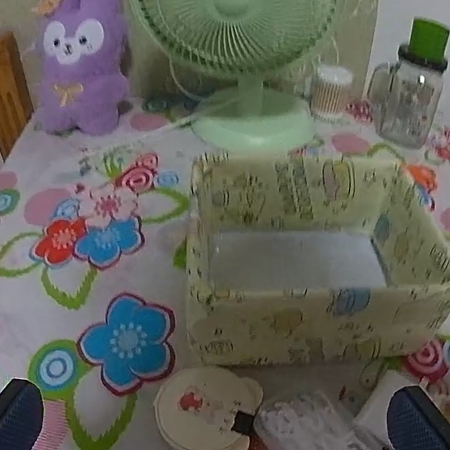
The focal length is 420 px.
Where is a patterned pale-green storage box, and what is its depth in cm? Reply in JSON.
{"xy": [316, 324], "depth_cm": 27.1}
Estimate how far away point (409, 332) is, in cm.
29.1
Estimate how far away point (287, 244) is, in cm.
40.0
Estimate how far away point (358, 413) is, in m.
0.28
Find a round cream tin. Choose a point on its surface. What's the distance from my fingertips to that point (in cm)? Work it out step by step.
Where the fingertips would meet: pixel (212, 372), depth ≈ 13.1 cm
Round cream tin: pixel (201, 409), depth ≈ 29.3 cm
Ahead = object depth - fingertip depth = 29.3 - 13.1 = 16.2 cm
Right of the fingertips ≈ -0.8 cm
Down from the fingertips ≈ 7.3 cm
Distance = √(ahead² + right² + down²) = √(16.2² + (-0.8)² + 7.3²) = 17.8 cm
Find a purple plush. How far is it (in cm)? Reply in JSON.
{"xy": [80, 55], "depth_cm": 48.0}
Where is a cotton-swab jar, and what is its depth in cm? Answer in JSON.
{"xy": [332, 89], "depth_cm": 54.4}
